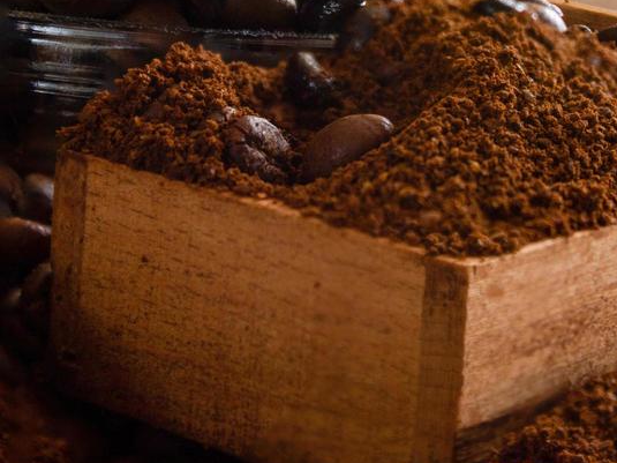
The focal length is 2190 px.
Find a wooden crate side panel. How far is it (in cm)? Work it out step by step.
Pixel: (245, 327)
Edge pixels: (58, 230), (428, 452)
Apparent size = √((428 - 58)² + (452 - 230)²) = 431 px
True size ≈ 5.3 cm
Depth = focal length · true size / apparent size = 2190 · 5.3 / 431 = 26.9 cm
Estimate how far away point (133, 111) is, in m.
0.279
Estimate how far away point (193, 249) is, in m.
0.271
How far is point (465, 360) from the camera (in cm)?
25.4
